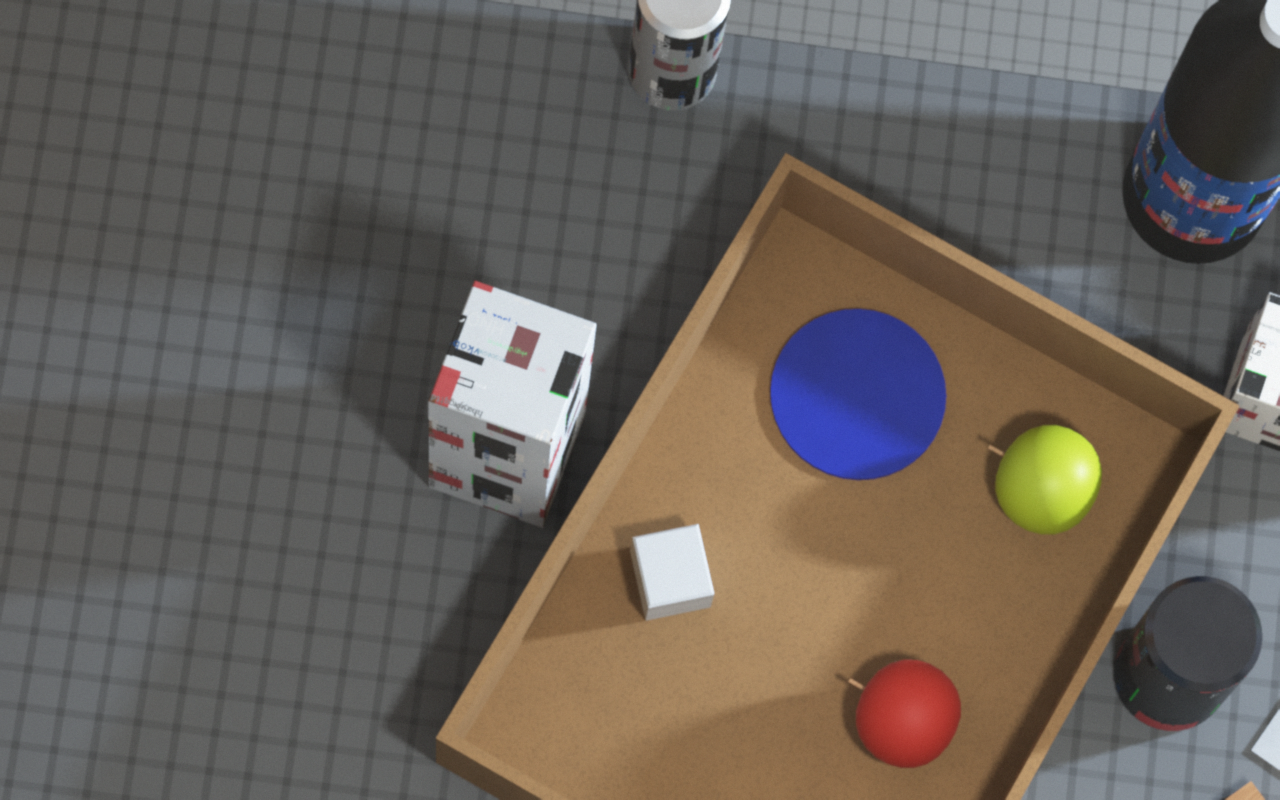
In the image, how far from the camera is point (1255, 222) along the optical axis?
8.366 feet

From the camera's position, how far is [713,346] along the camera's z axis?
2574 mm

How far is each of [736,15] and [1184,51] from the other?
1.081 meters

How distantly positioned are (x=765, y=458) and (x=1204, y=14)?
378 millimetres

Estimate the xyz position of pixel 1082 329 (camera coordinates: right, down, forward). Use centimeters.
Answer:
(25.5, -4.1, 251.2)

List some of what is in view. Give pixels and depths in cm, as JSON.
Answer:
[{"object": "block", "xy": [671, 572], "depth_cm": 249.9}, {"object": "box", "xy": [509, 403], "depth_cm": 236.2}]

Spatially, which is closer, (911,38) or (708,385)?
(708,385)

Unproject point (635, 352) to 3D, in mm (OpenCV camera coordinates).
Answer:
(-3, -28, 2574)

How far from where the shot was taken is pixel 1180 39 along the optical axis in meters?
3.469

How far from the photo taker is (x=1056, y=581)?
2546 mm

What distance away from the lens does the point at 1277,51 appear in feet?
7.651

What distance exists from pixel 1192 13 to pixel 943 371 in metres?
0.980

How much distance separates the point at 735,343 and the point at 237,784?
391 mm

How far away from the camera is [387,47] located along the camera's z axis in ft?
8.589

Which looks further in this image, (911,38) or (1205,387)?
(911,38)

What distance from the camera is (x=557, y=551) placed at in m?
2.463

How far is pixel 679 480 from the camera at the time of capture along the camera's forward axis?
8.372 ft
